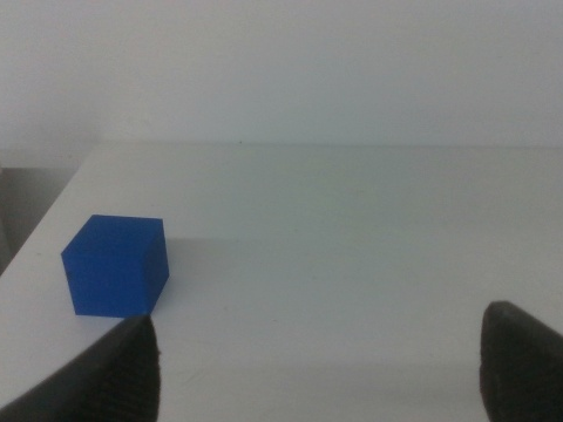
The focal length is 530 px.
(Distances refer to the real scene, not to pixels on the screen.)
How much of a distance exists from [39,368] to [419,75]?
0.467 m

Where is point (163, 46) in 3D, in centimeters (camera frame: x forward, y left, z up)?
(59.0, 12.8, 18.0)

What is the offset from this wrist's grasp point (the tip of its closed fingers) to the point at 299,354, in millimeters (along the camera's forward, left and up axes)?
(219, -1, -62)

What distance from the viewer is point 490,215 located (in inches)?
19.23

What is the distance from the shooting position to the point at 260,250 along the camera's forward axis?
1.457 feet

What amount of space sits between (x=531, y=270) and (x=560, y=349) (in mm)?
354

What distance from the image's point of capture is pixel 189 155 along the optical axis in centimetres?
61.8

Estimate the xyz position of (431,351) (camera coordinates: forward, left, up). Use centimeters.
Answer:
(33.6, -9.6, -9.0)

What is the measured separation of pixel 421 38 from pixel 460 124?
0.113 metres

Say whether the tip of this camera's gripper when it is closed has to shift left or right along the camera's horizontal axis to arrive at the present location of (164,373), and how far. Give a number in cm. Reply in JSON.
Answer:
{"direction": "left", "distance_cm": 8.1}

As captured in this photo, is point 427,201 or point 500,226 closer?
point 500,226

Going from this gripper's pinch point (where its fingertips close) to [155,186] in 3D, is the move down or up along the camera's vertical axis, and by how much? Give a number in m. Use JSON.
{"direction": "up", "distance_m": 0.054}

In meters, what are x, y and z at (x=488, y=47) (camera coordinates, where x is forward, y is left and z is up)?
(0.570, -0.226, 0.179)

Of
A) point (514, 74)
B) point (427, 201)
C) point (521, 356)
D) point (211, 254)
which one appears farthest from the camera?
point (514, 74)

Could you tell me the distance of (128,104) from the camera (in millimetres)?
624

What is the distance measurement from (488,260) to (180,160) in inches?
13.77

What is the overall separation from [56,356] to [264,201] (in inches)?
9.38

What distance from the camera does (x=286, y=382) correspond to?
0.317 m

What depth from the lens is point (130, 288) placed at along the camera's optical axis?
360mm

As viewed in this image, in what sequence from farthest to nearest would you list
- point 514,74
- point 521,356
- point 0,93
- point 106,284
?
point 0,93 → point 514,74 → point 106,284 → point 521,356

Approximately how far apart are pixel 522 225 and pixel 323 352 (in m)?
0.245

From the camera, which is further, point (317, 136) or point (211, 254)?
point (317, 136)

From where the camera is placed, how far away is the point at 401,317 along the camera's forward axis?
365mm

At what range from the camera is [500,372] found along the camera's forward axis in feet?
0.347

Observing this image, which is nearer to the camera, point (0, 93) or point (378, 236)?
point (378, 236)

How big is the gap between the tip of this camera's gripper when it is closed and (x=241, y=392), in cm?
21.1

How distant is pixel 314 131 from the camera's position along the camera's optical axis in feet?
2.059
